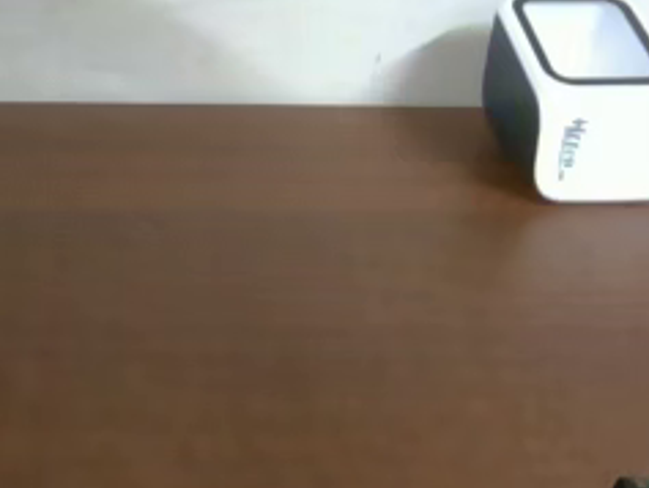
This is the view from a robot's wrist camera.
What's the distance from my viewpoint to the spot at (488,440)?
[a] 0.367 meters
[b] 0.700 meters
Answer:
a
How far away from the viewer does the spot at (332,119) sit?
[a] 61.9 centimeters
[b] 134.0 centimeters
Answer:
a
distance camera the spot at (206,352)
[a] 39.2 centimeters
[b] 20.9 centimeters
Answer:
a
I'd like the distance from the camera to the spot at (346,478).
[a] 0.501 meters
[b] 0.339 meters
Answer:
b
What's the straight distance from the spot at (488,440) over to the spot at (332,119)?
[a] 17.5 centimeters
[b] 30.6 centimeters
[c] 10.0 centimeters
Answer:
b
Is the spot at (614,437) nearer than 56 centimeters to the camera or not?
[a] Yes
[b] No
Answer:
a
